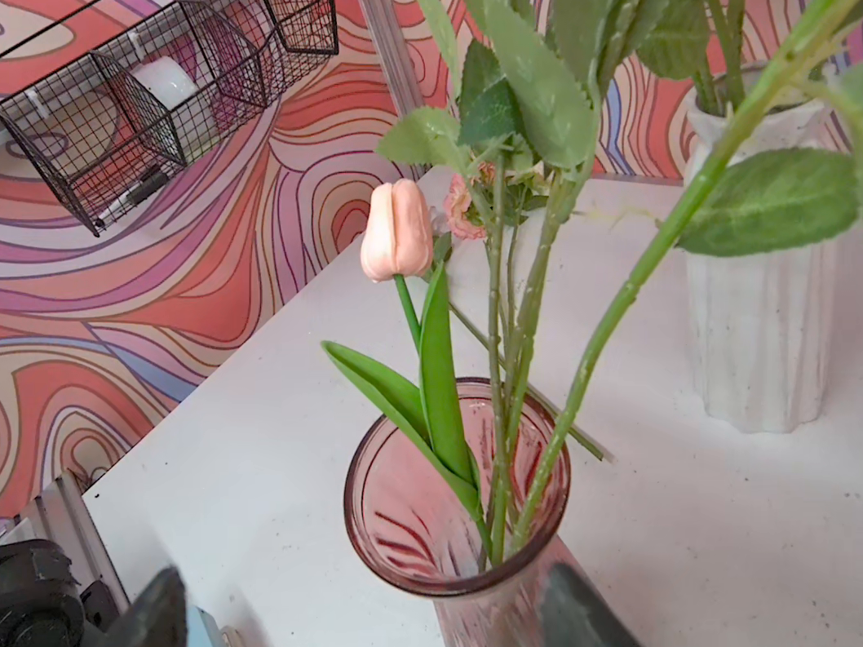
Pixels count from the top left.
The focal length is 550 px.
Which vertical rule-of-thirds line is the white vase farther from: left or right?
Left

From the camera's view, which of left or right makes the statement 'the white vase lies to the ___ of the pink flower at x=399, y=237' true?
Right

